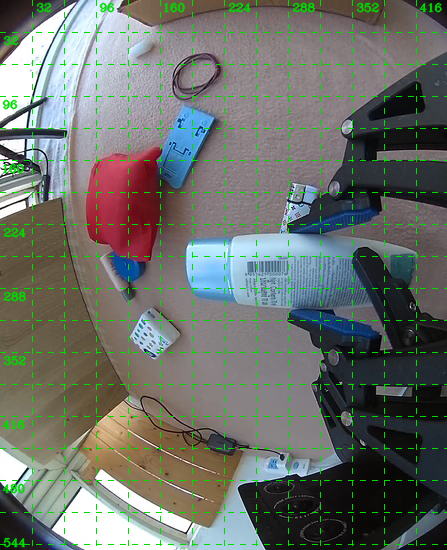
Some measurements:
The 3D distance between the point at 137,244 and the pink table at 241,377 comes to 220 mm.
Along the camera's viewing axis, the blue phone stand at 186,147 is 159 mm out.
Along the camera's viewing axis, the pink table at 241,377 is 273 mm out.
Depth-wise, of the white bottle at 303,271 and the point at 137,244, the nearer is the white bottle at 303,271.
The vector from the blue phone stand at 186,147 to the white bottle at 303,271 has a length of 147 mm.
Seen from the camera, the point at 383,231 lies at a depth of 143 mm.
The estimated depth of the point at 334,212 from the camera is 73 mm.
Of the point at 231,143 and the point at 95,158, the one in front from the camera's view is the point at 231,143.
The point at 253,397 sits 288 mm from the camera.
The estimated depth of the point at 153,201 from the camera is 167 mm.
